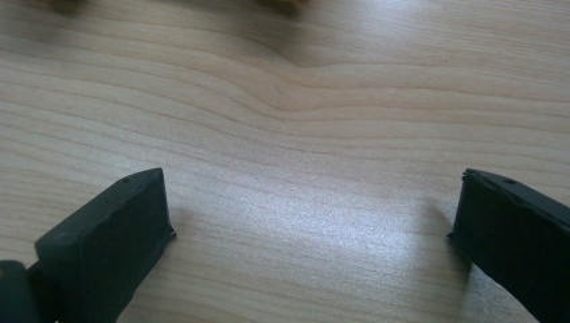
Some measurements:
How far does the camera sit from the spot at (433, 242)? Use a full sentence.
The camera is separated from the spot at (433, 242) by 9.5 centimeters.
Any idea how far the spot at (36, 151) is from the spot at (300, 77)? Use a full sentence.
From the spot at (36, 151) to the spot at (300, 77) it is 10.7 centimeters.
The spot at (433, 242) from the spot at (440, 98), distance? Use a full sentence.
The distance separating the spot at (433, 242) and the spot at (440, 98) is roughly 6.1 centimeters.
